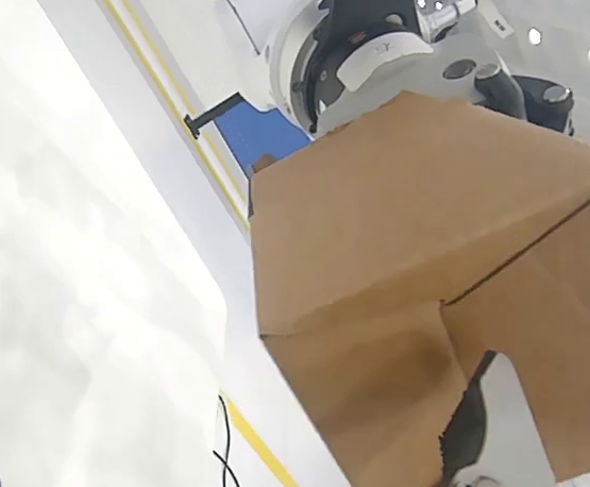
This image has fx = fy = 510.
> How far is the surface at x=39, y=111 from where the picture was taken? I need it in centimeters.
45.3cm
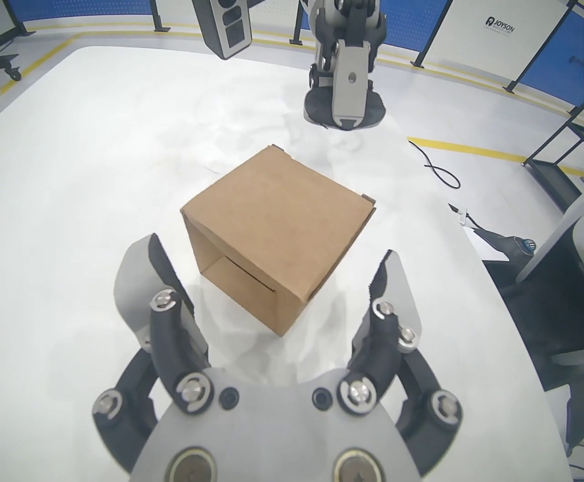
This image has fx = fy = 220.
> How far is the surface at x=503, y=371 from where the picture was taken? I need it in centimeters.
17.1cm
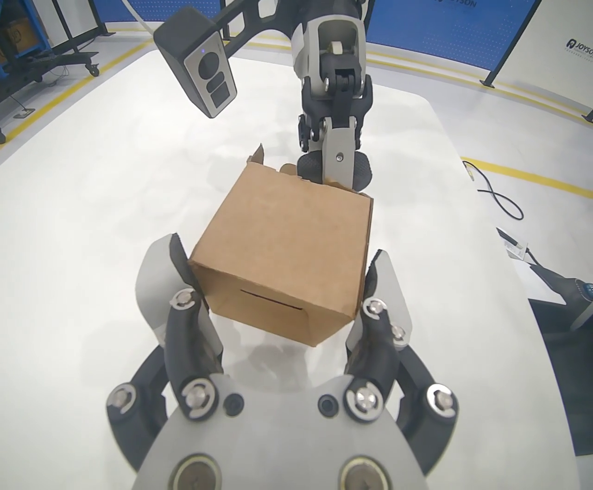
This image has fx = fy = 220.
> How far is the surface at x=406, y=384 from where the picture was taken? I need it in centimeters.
7.6cm
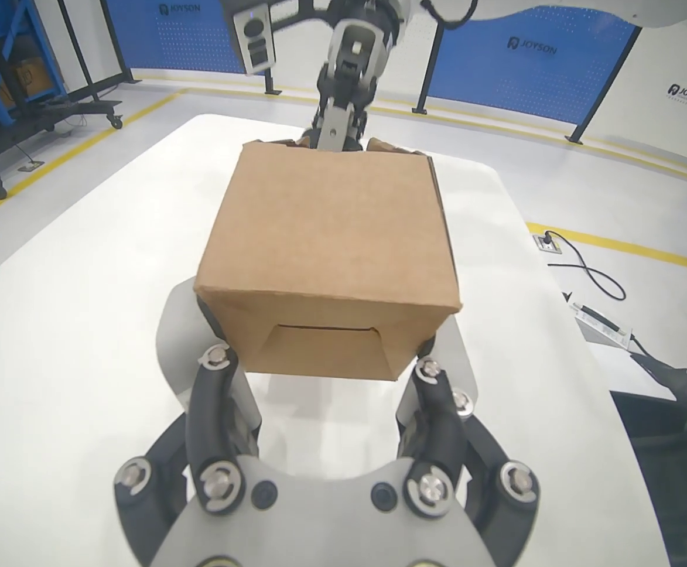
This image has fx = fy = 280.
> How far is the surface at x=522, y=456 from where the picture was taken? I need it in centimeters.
19.9cm
